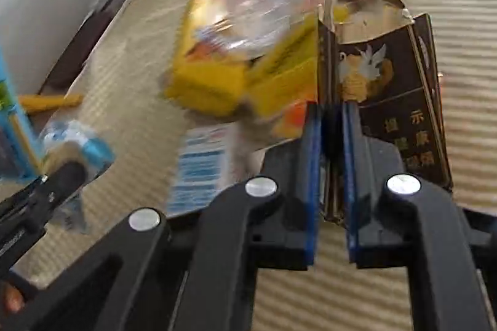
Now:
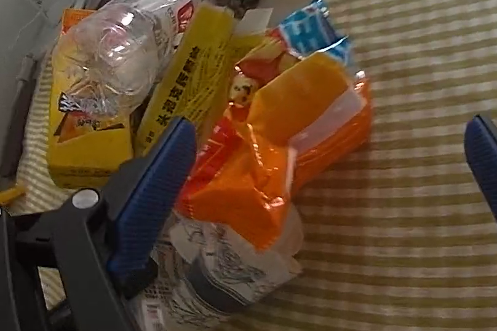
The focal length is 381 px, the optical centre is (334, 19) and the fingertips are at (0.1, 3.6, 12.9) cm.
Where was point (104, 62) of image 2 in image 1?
[247, 16]
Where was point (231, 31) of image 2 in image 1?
[343, 23]
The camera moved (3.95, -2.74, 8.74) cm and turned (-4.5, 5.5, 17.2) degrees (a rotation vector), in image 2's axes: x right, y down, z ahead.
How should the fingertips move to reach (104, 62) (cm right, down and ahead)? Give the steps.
Same point in image 1: (247, 16)
Lens distortion: too large to triangulate
Depth by eye ~ 17.6 cm
Right of the camera ~ -12.3 cm
Down from the camera ~ 2.3 cm
From the fingertips = (right, down, depth) - fingertips = (-12.3, 2.3, 17.6) - (0.1, 3.6, 12.9) = (-12.4, -1.3, 4.7) cm
Would the fingertips close on that exact spot? no
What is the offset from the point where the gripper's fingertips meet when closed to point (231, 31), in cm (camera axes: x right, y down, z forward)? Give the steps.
Same point in image 1: (343, 23)
Lens distortion: small
Without the rotation = (343, 23) rotated by (4.5, -5.5, -17.2) degrees = (303, -4)
Shift in x = 303 - 231 = 72 px
Pixels from centre = 303 - 334 = -31 px
Depth = (focal length * move right - pixels from centre * move ahead) / shift = (381 * 3.95 - (-31) * 8.74) / 72 = (1504.95 - (-270.94)) / 72 = 1775.89 / 72 = 24.7 cm
Right of the camera ~ -6.8 cm
Down from the camera ~ 0.8 cm
From the fingertips = (right, down, depth) - fingertips = (-6.8, 0.8, 24.7) - (0.1, 3.6, 12.9) = (-6.9, -2.8, 11.8) cm
Would the fingertips close on that exact spot? no
